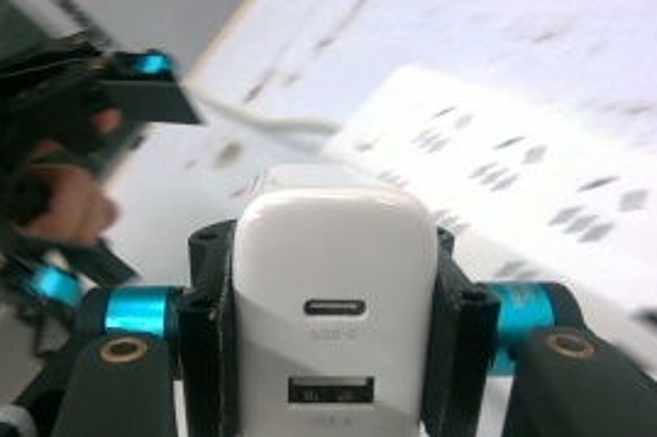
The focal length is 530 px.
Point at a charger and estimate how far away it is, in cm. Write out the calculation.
Location: (333, 260)
Opposite edges: (238, 330), (426, 330)
Apparent size = 426 − 238 = 188 px
Actual size ≈ 3.3 cm
Depth = focal length × actual size / apparent size = 530 × 3.3 / 188 = 9.3 cm
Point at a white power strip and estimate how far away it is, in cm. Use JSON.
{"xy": [565, 208], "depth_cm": 17.8}
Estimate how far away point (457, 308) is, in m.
0.084
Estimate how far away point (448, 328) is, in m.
0.087
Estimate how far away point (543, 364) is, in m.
0.072
